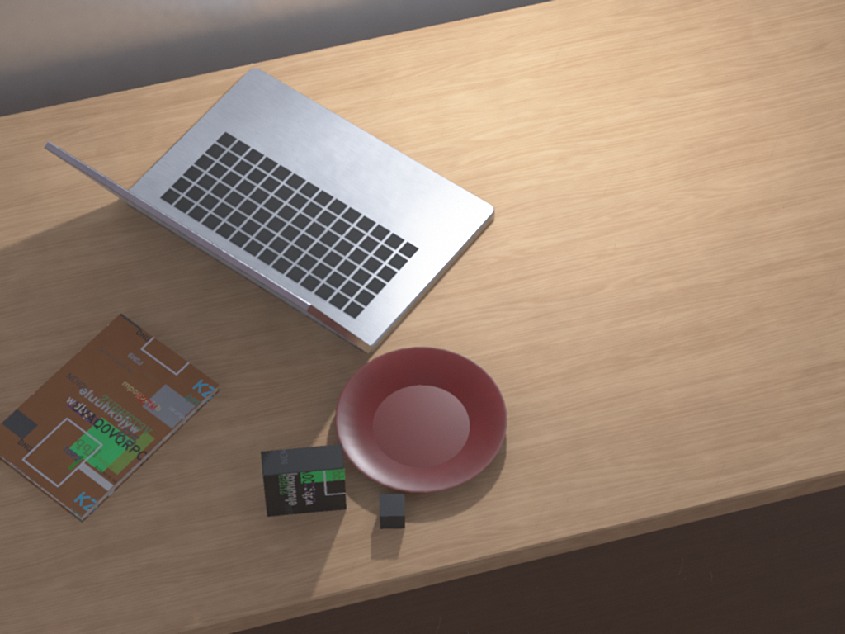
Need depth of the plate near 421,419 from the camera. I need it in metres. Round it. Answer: Somewhere near 2.7 m.
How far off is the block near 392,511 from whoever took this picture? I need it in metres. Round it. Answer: I'd say 2.7 m.
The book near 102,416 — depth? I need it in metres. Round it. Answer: The depth is 2.7 m.
